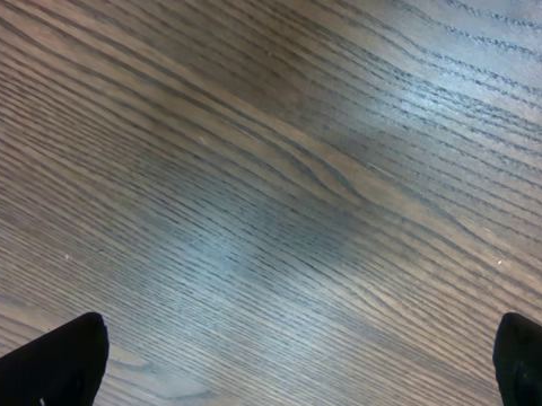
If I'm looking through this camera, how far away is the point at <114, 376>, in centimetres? 22.5 centimetres
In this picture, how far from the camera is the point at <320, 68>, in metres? 0.148 metres
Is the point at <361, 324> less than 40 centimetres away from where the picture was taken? yes
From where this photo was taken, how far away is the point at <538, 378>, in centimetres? 6.7 centimetres
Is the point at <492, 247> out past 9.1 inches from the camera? no
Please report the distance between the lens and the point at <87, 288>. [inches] 8.0 inches
